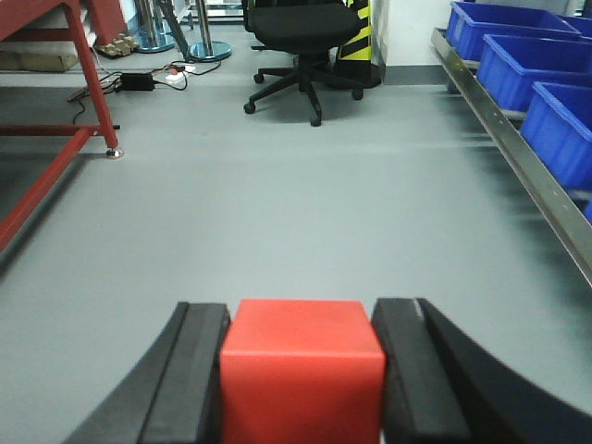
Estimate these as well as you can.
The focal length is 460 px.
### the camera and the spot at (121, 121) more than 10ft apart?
No

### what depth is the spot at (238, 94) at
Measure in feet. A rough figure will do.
8

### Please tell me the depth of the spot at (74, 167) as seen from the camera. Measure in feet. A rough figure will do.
7

